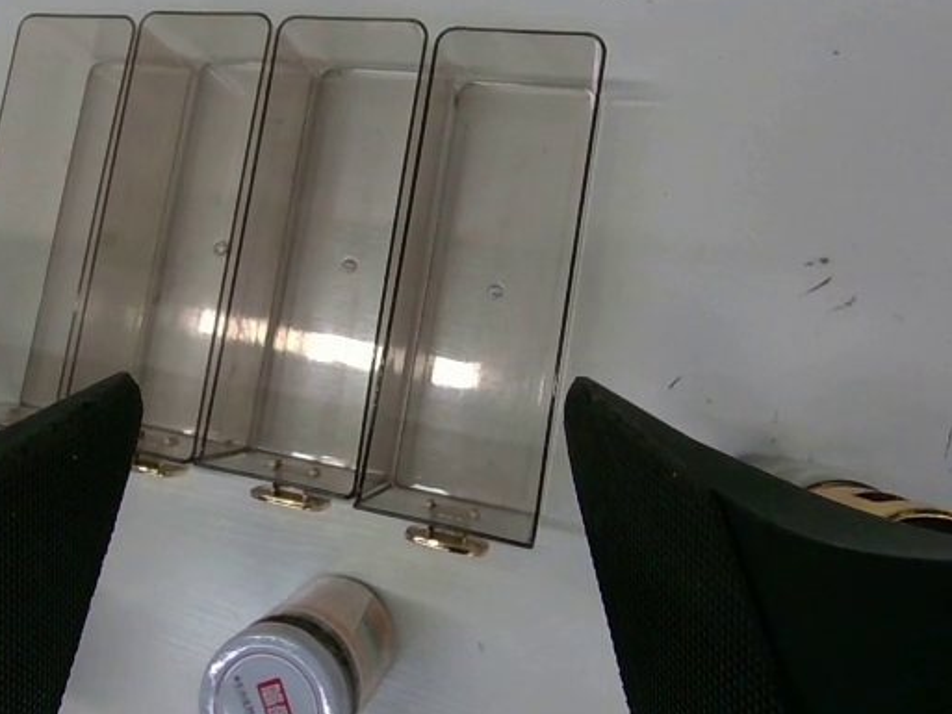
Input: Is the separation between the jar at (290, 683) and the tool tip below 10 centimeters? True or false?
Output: false
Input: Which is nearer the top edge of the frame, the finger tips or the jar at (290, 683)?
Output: the finger tips
